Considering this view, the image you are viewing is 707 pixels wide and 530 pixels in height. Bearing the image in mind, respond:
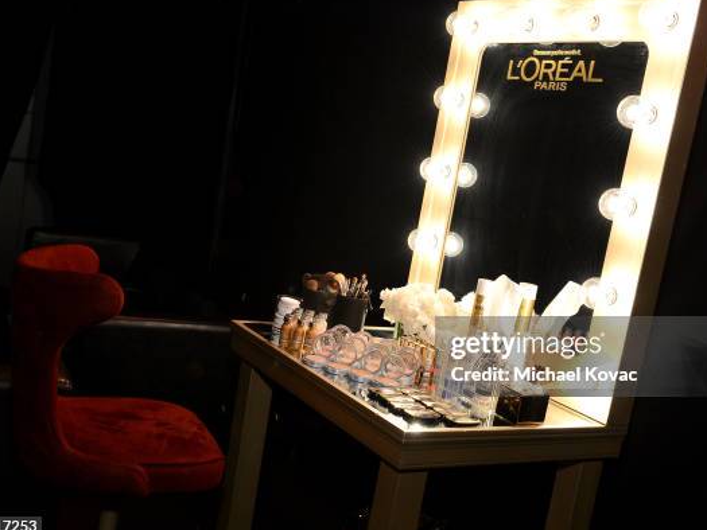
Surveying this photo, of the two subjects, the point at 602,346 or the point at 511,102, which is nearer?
the point at 602,346

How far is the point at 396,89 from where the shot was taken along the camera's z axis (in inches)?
116

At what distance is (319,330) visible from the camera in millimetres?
2169

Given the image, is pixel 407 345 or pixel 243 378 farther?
pixel 243 378

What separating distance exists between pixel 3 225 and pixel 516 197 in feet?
13.6

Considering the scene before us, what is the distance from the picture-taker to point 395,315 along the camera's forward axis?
216 centimetres

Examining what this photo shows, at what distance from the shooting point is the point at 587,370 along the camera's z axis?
6.26ft

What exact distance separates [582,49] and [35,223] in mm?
4343

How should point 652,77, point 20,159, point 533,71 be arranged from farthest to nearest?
point 20,159
point 533,71
point 652,77

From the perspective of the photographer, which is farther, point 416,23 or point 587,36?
point 416,23

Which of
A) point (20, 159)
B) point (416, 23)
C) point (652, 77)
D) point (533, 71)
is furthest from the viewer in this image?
point (20, 159)

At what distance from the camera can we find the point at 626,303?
71.9 inches

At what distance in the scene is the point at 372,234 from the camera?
300 centimetres

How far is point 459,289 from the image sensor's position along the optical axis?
2.39 metres

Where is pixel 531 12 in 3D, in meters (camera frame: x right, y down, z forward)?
(0.47, -0.66, 2.16)

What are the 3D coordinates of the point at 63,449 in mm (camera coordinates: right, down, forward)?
(-591, 378, 1695)

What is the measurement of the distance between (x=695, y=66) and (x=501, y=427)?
87 centimetres

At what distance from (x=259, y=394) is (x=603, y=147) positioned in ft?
3.82

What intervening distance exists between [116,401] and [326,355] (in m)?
0.56

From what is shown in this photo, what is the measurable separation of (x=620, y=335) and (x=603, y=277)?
5.6 inches

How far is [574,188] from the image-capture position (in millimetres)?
2036

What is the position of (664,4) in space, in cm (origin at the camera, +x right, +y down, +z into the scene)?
(68, -57, 180)

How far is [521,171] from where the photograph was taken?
2.21 metres
